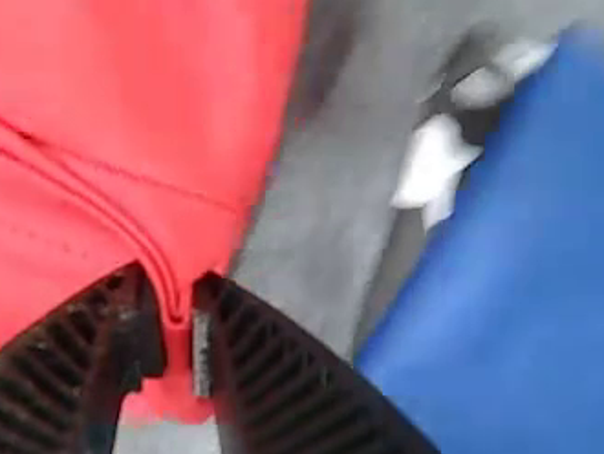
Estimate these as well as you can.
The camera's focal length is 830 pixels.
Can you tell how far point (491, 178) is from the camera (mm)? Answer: It's about 210 mm away.
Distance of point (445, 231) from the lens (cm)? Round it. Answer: Close to 22 cm.
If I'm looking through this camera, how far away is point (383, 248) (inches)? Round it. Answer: About 10 in.
